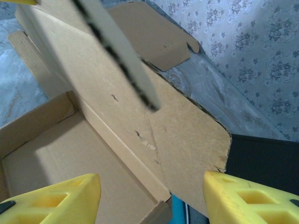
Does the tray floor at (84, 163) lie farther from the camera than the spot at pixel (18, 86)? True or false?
False
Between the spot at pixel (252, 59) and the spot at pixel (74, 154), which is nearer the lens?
The spot at pixel (74, 154)
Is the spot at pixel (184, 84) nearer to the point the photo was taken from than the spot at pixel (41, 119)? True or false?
False
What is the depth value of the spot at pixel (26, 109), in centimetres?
38.7 cm
